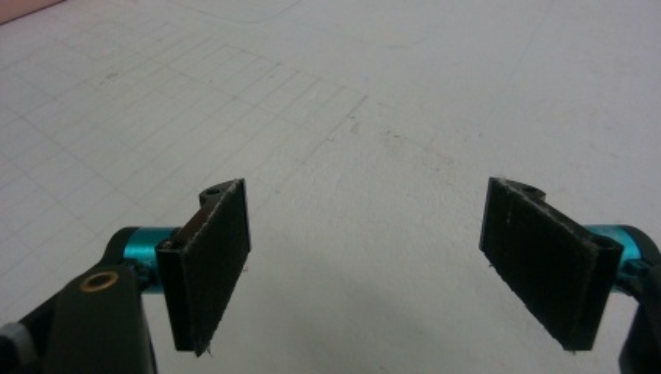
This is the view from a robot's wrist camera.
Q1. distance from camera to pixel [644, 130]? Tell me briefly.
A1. 198 millimeters.

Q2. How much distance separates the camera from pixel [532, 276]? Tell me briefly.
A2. About 81 millimeters.

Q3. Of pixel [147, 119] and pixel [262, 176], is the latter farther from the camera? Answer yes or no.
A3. no

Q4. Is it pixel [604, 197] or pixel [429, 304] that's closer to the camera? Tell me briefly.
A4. Pixel [429, 304] is closer.

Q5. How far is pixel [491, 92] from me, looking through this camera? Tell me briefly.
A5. Roughly 226 millimeters from the viewpoint.

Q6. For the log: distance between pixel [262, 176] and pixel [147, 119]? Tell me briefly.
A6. roughly 101 millimeters

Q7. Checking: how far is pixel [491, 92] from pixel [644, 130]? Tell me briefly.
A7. Looks like 87 millimeters.

